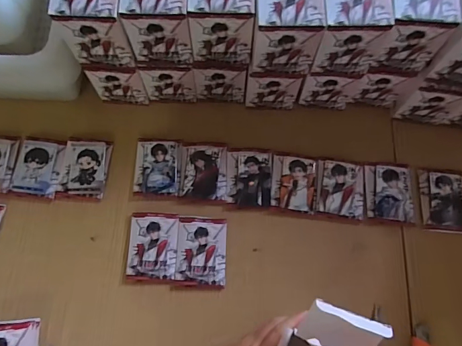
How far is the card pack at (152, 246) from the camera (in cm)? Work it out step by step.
Edge pixels: (151, 212), (151, 280)
Actual size: about 10.1 cm
Size in the image = 280 - 212 = 68 px
Focal length: about 380 px
Distance = focal length * actual size / size in the image = 380 * 10.1 / 68 = 56.4 cm
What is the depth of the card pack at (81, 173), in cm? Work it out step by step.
Edge pixels: (90, 140), (78, 197)
Actual size: about 9.4 cm
Size in the image = sqrt((90 - 78)^2 + (197 - 140)^2) = 58 px
Distance = focal length * actual size / size in the image = 380 * 9.4 / 58 = 61.6 cm
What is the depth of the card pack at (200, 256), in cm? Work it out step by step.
Edge pixels: (199, 217), (199, 286)
Actual size: about 10.5 cm
Size in the image = 286 - 217 = 69 px
Distance = focal length * actual size / size in the image = 380 * 10.5 / 69 = 57.8 cm
